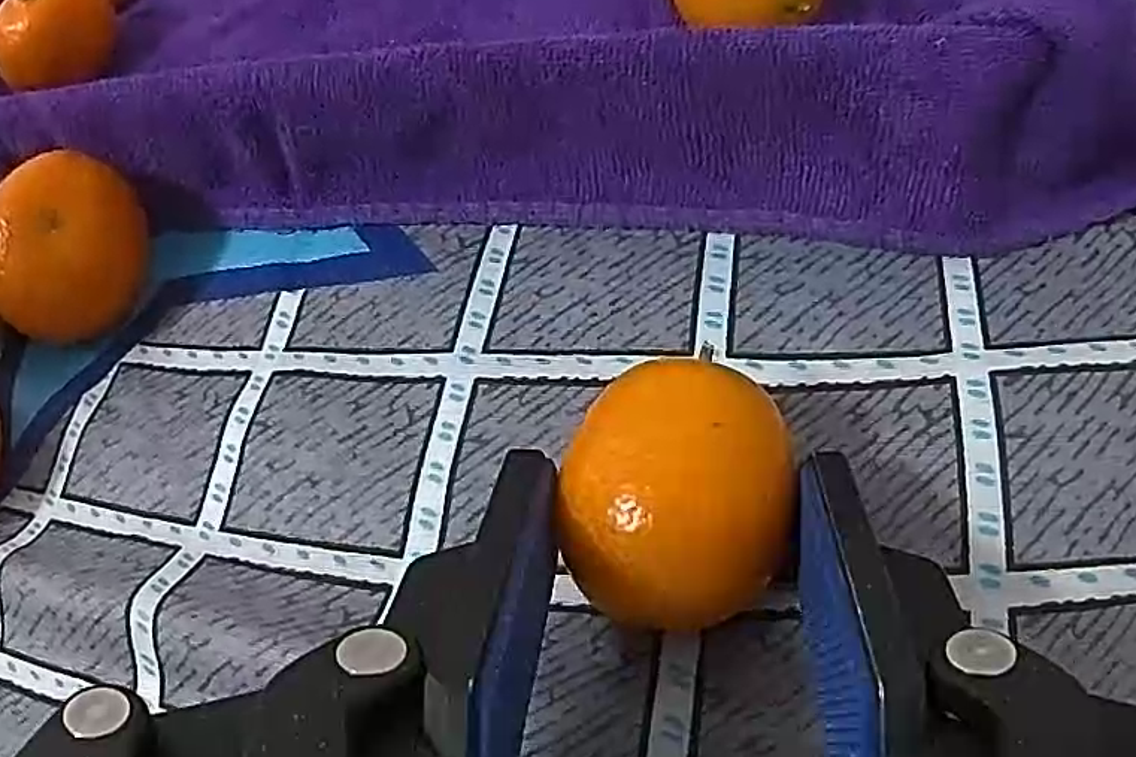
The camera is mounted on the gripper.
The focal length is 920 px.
breadth of the orange at column 676, row 484: 0.03 m
the orange at column 676, row 484 depth estimate: 0.11 m
